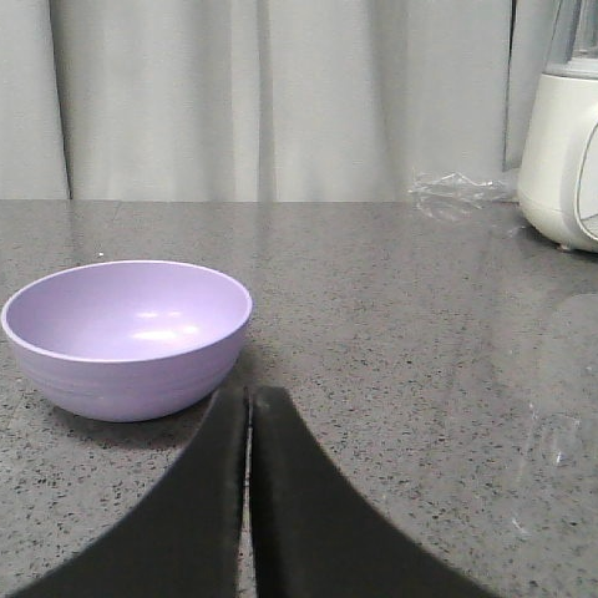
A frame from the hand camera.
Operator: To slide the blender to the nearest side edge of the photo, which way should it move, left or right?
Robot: right
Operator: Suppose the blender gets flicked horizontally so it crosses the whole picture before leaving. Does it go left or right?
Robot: left
